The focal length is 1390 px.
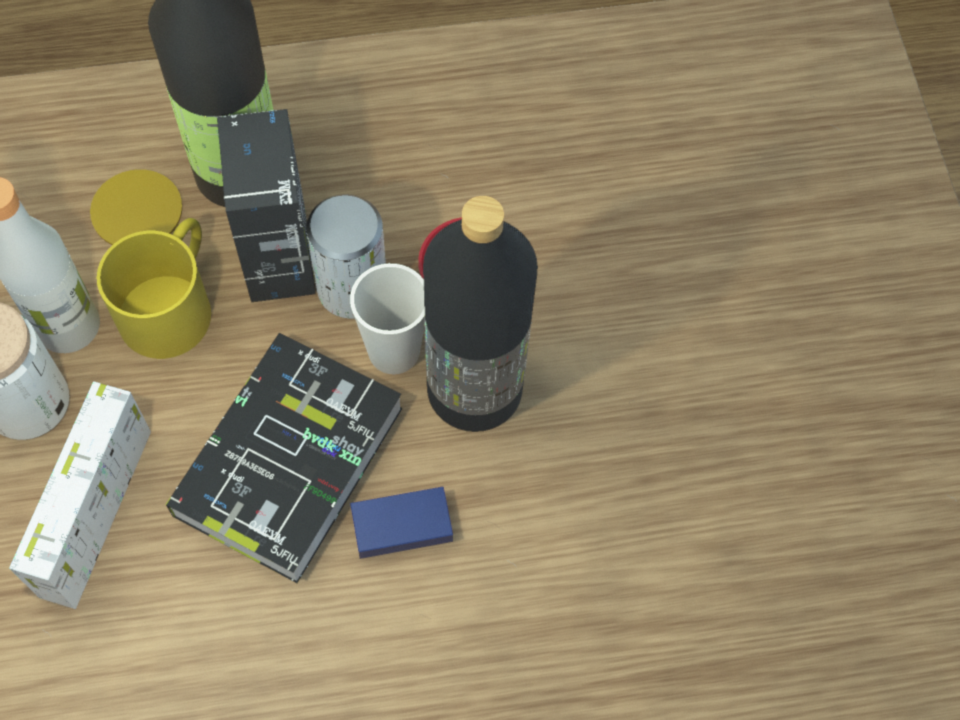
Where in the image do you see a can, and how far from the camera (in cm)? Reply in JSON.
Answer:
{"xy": [343, 247], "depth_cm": 119.7}

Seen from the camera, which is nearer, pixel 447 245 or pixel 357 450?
pixel 447 245

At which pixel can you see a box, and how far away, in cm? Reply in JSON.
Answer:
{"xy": [401, 522], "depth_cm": 120.0}

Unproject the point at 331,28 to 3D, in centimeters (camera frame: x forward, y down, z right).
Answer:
(259.3, -61.7, -27.6)

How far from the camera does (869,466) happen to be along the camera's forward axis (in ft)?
4.11

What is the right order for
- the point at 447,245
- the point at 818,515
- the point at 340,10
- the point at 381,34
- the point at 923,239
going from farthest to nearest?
the point at 340,10 → the point at 381,34 → the point at 923,239 → the point at 818,515 → the point at 447,245

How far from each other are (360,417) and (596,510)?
0.22 metres

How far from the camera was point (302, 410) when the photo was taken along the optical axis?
1.23 m

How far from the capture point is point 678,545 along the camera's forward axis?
1219 mm

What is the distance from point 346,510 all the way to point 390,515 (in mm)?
47

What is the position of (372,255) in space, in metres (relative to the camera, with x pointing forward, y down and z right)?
(1.211, -0.091, -0.093)

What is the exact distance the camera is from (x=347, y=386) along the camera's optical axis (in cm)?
123.8

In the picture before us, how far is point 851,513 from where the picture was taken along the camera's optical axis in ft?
4.05

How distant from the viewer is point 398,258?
1332 mm

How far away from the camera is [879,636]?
119.0cm

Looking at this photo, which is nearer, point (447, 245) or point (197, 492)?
point (447, 245)

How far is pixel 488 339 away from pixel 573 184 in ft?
1.11

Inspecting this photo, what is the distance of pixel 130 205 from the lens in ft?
4.41

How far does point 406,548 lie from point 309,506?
0.09 meters
